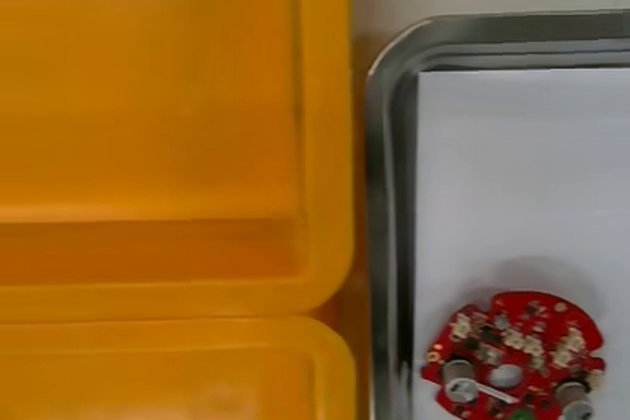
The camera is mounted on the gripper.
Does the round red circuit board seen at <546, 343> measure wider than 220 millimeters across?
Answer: No.
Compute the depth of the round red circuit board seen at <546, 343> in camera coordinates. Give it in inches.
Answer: 11.7 inches.
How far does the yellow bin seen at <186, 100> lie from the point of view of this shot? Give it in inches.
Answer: 10.5 inches.
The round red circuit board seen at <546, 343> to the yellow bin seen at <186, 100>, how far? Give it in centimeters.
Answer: 21.3 centimeters.
